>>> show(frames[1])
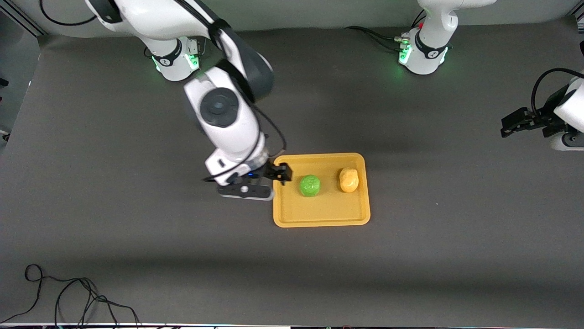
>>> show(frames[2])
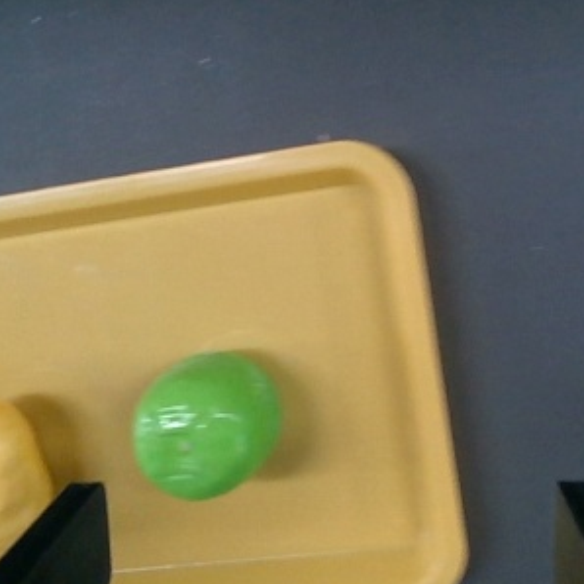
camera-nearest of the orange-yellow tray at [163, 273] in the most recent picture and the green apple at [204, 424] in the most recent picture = The green apple
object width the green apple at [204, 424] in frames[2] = 0.084 metres
